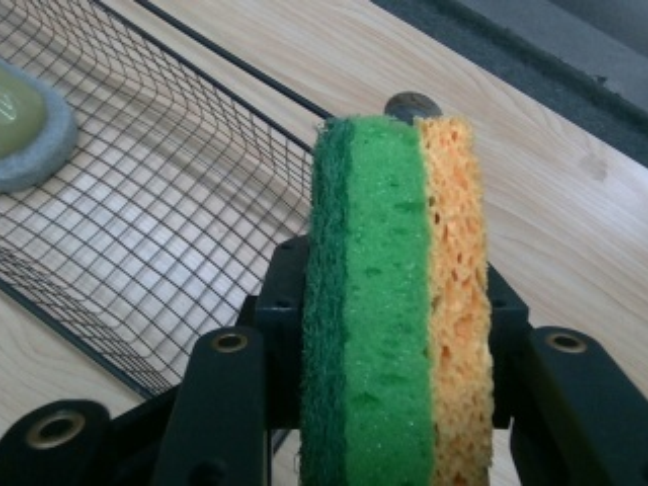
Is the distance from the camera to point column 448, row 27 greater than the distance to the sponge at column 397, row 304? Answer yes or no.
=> yes
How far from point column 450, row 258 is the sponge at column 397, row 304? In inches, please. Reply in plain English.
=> The actual distance between the sponge at column 397, row 304 and point column 450, row 258 is close to 0.4 inches.
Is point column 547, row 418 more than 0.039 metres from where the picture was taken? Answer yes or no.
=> yes
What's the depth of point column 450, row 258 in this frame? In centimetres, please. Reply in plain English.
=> The distance between the lens and point column 450, row 258 is 6.6 centimetres.
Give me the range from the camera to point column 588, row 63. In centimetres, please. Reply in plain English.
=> Looking through the camera, point column 588, row 63 is about 123.3 centimetres away.
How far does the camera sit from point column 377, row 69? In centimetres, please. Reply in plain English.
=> Relative to the camera, point column 377, row 69 sits at a depth of 36.0 centimetres.
